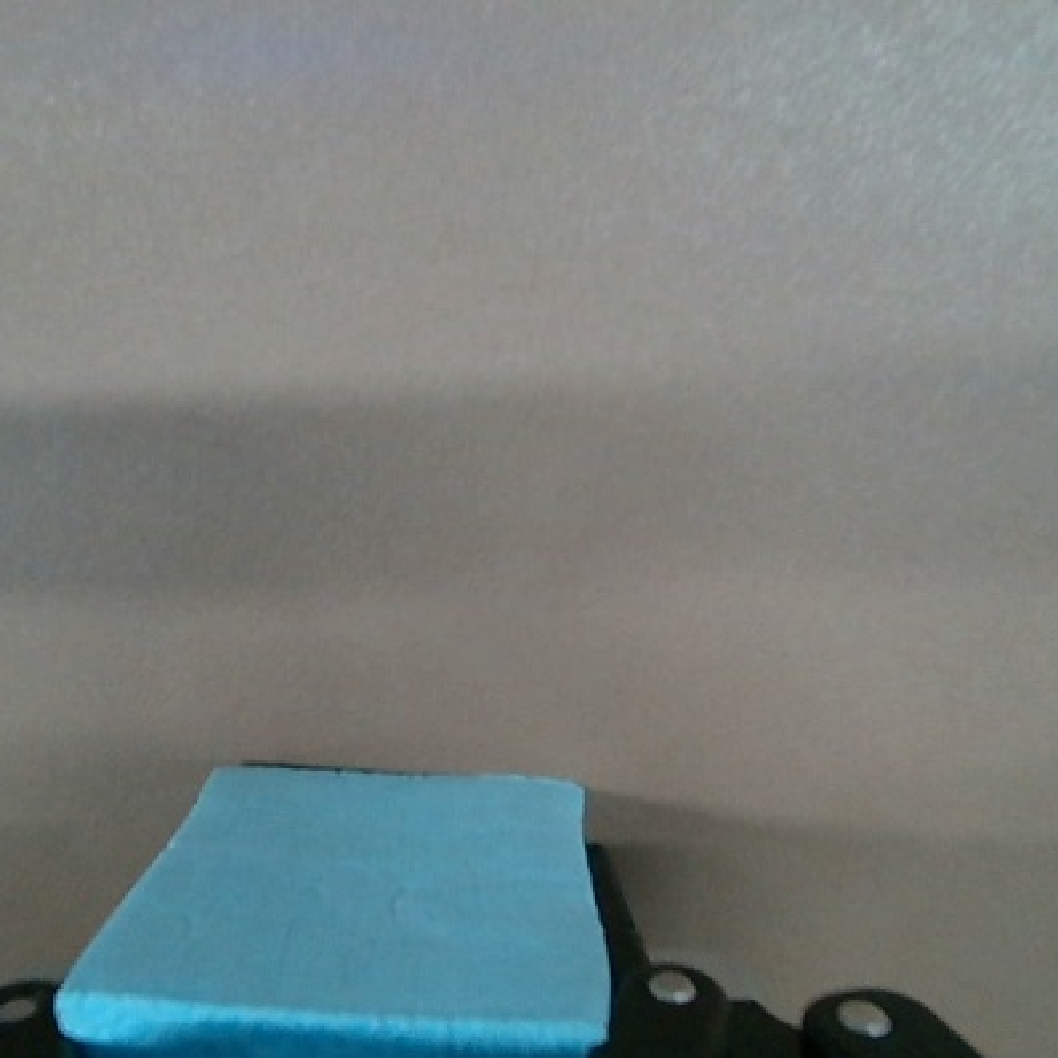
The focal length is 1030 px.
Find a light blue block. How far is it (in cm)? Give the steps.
Pixel: (354, 960)
Edges: (81, 958), (604, 958)
Apparent size = 604 - 81 = 523 px
Physical size ~ 5.7 cm
Depth = focal length * physical size / apparent size = 1030 * 5.7 / 523 = 11.2 cm
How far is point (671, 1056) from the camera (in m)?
0.10
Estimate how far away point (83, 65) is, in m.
0.14
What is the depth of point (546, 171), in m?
0.14
